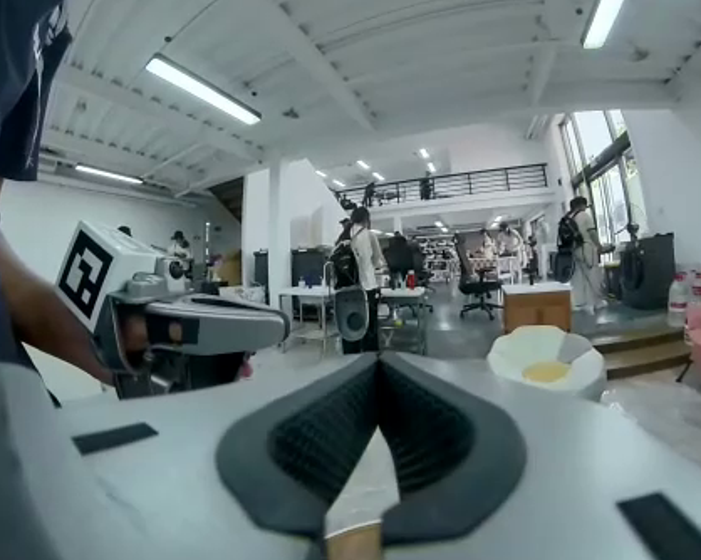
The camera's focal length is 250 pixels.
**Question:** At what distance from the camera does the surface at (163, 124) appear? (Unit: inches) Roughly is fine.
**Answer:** ~98 inches

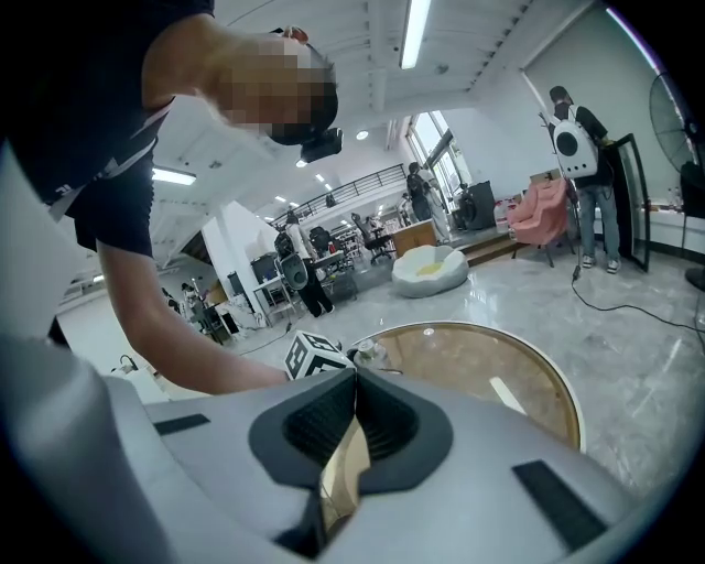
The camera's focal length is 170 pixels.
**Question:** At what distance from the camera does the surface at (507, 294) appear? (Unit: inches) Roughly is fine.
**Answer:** ~45 inches

